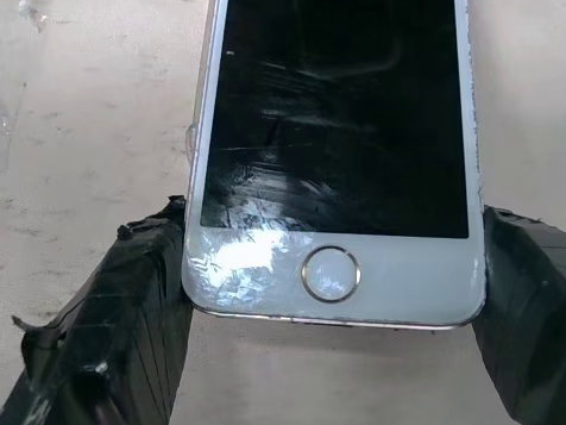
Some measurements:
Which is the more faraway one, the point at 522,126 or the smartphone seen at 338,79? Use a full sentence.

Given the point at 522,126 and the smartphone seen at 338,79, the farther one from the lens is the point at 522,126.

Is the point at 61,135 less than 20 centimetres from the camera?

Yes.

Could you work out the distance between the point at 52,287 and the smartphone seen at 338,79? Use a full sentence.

Measured point to point, the point at 52,287 and the smartphone seen at 338,79 are 7.9 centimetres apart.

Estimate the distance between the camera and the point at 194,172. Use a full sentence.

The range from the camera to the point at 194,172 is 9.1 centimetres.

